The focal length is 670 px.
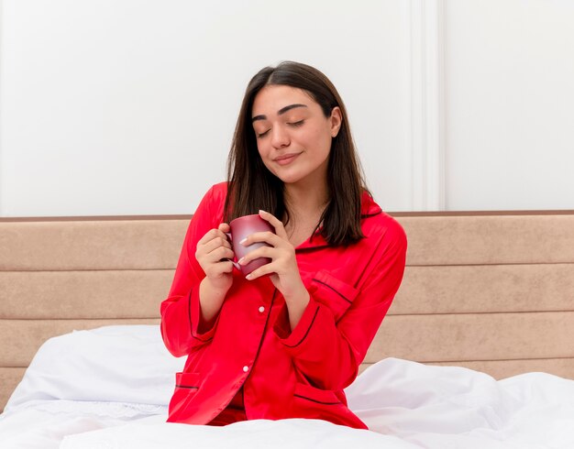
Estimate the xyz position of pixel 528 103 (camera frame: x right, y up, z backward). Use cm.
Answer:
(96, 48, -264)

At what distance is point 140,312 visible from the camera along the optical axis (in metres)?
2.44

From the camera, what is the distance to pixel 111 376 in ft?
6.56

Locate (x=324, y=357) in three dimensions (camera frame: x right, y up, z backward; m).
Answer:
(0.07, -0.26, -1.31)

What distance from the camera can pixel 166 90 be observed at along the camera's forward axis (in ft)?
8.51

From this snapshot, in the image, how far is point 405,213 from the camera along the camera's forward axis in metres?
2.46

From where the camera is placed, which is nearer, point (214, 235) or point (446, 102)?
point (214, 235)

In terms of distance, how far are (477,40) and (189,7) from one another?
1134 mm

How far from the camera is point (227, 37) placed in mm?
2586

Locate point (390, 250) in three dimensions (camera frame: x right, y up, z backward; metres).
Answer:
(0.22, -0.06, -1.45)

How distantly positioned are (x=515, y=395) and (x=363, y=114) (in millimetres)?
1201

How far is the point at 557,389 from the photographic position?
6.07 feet

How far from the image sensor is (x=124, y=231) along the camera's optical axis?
2.44 metres

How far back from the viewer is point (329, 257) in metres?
1.44

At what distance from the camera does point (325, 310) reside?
51.7 inches

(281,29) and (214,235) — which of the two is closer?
(214,235)

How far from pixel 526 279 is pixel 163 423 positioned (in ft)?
5.61

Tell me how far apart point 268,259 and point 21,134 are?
5.76 feet

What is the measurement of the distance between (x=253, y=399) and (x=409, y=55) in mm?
1678

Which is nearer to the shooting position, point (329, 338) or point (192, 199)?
point (329, 338)

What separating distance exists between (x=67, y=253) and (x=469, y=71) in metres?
1.69
